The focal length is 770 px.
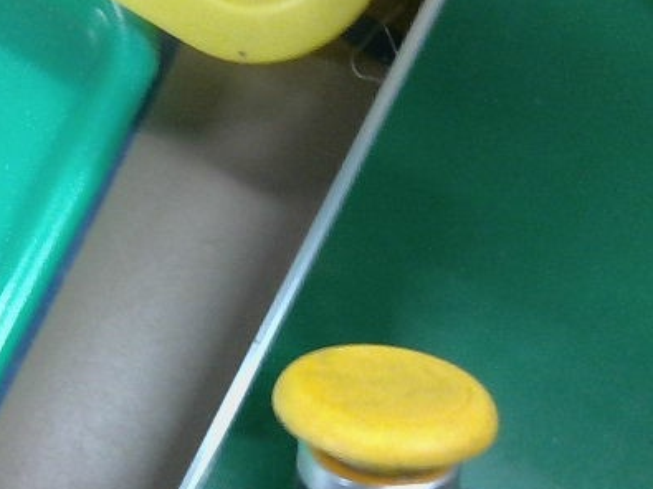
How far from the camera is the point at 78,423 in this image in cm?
25.2

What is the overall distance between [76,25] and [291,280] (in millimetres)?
111

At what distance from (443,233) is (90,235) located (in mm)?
120

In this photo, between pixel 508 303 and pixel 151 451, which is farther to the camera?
pixel 151 451

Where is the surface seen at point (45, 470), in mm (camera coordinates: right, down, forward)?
(-95, 76, 253)

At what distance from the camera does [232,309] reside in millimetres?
251

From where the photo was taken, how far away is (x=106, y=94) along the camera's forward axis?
213 mm

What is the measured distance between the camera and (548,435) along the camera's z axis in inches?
7.53

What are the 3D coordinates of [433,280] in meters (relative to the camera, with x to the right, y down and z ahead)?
(0.025, 0.008, 0.184)

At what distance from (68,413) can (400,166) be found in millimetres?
146

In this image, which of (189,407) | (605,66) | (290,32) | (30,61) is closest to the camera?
(605,66)

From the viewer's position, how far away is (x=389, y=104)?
0.580 feet

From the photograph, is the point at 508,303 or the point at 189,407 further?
the point at 189,407

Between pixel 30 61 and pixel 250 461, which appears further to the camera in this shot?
pixel 30 61

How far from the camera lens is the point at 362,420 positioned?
13.4 centimetres

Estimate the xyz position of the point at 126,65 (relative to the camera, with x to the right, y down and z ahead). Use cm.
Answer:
(-5.6, -5.0, 21.2)

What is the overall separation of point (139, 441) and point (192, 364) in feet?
0.107

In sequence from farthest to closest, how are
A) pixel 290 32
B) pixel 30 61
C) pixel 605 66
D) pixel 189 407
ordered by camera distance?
1. pixel 189 407
2. pixel 30 61
3. pixel 290 32
4. pixel 605 66

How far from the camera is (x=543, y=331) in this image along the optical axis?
18.7cm

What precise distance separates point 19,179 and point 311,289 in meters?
0.112

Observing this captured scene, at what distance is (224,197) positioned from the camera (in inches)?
9.64

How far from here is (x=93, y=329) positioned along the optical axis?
24.8cm

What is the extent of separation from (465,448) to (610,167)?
0.083 m
